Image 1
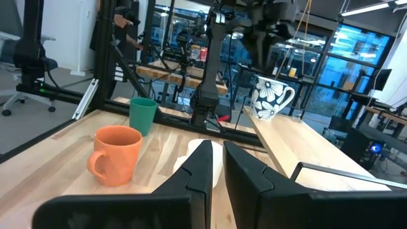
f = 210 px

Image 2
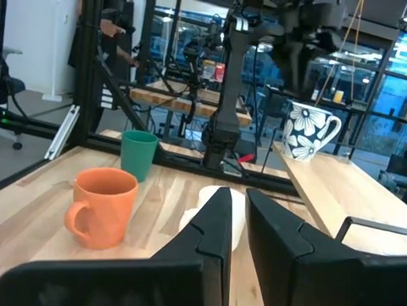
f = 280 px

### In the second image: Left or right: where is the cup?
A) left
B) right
B)

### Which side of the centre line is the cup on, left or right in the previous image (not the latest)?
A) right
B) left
A)

